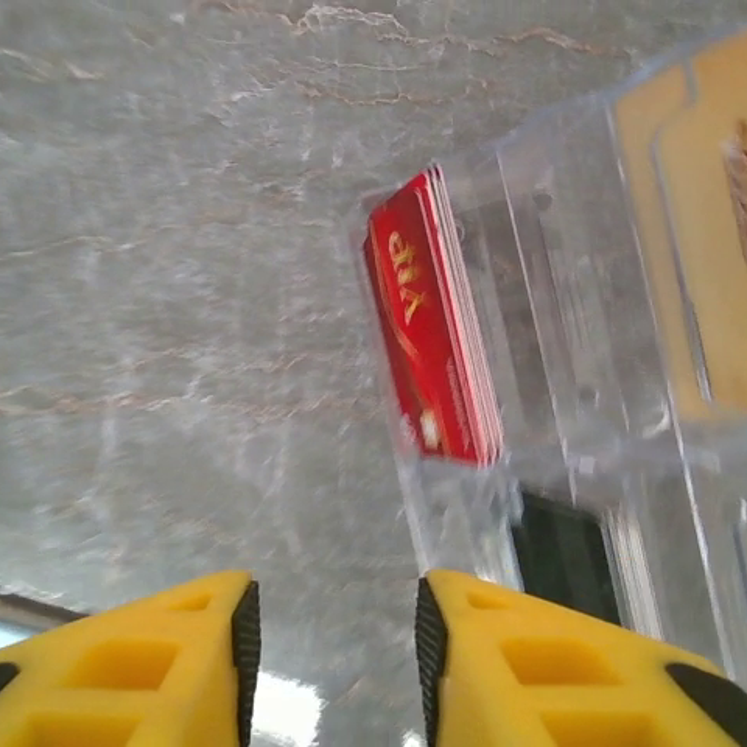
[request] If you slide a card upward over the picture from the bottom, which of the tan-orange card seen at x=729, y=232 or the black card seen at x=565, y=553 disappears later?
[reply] The tan-orange card.
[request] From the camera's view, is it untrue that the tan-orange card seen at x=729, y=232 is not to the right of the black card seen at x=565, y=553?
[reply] Yes.
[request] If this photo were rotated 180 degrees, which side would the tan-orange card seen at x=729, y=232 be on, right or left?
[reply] Left.
